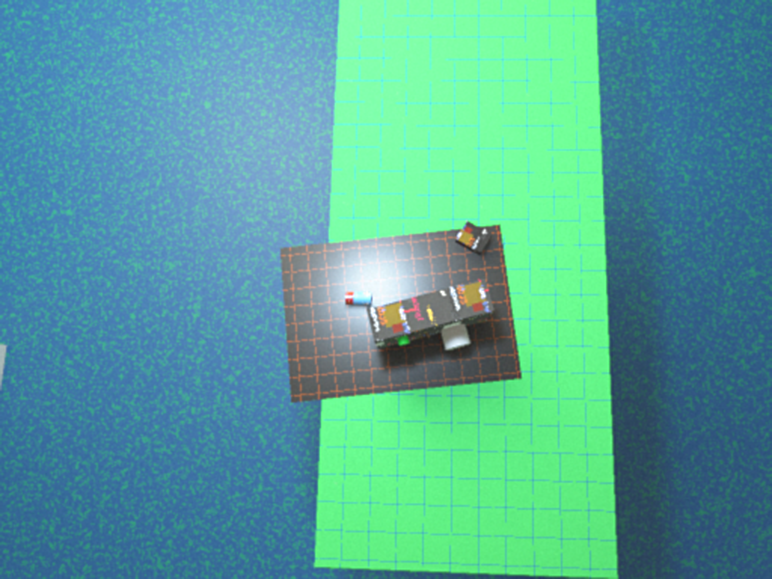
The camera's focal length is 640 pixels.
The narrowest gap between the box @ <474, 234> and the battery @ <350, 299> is 19.4 centimeters.
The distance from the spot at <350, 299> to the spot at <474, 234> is 27.2 centimeters.
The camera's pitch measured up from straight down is 11 degrees.
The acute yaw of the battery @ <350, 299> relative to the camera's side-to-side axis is 2 degrees.
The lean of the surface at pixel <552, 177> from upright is 90 degrees.
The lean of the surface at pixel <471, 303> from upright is 90 degrees.
